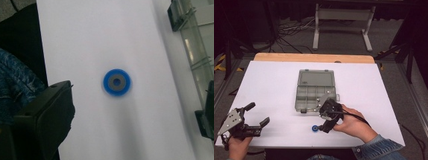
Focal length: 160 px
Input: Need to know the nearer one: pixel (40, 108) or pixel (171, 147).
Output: The nearer one is pixel (40, 108).
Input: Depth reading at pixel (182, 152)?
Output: Maybe 16.4 centimeters.
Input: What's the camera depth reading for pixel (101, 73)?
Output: That's 18.3 centimeters.
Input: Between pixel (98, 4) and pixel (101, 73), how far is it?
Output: Around 8.6 centimeters, point to point.
